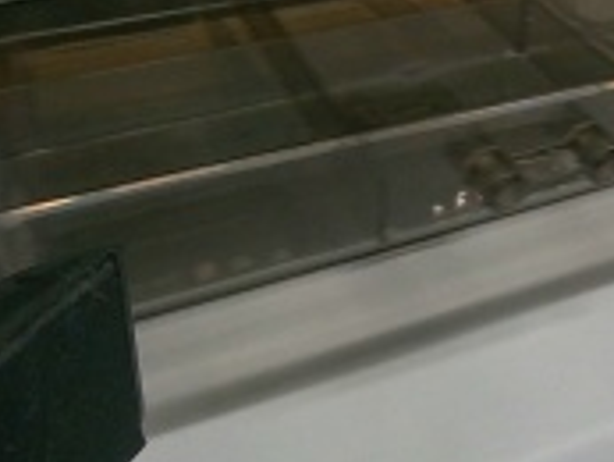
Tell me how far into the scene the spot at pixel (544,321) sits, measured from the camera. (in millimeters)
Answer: 240 mm.
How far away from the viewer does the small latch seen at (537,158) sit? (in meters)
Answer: 0.162 m.
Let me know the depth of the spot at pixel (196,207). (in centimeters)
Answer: 15.1 cm.
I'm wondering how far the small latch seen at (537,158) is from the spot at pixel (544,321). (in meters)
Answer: 0.094 m.
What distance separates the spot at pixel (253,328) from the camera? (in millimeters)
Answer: 252 mm.
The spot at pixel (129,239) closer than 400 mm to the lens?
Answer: Yes.
